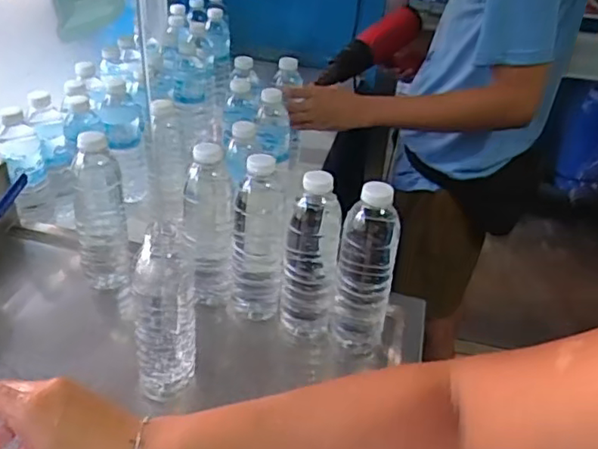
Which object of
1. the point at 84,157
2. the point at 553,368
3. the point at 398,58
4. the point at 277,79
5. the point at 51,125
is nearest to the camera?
the point at 553,368

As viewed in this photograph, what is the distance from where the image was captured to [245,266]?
0.694m

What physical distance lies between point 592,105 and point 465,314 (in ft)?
3.279

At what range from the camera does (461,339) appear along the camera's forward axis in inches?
73.67

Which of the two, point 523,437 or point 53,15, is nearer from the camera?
point 523,437

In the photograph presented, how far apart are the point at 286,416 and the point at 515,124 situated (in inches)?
28.47

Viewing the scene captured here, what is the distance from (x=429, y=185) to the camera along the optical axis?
1099 millimetres

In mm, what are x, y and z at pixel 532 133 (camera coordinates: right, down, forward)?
(409, -160, 1075)

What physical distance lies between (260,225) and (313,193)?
3.99 inches

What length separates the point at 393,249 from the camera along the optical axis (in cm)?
65.1

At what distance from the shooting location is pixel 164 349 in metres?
0.591

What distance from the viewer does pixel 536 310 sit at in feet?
6.240

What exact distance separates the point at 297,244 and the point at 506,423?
0.351m

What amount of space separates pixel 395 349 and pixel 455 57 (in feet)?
1.684

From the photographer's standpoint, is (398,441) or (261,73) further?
(261,73)

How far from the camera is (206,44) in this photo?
3.943 feet

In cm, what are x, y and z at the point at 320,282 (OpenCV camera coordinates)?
(2.3, 6.7, 68.9)

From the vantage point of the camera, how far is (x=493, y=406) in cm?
37.0

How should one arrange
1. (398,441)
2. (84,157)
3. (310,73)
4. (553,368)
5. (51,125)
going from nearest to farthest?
(553,368) < (398,441) < (84,157) < (51,125) < (310,73)

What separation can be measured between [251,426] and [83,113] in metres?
0.628

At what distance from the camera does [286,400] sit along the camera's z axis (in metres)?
0.412

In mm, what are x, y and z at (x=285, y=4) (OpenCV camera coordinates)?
(-36, -531, 1435)

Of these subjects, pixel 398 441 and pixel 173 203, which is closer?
pixel 398 441
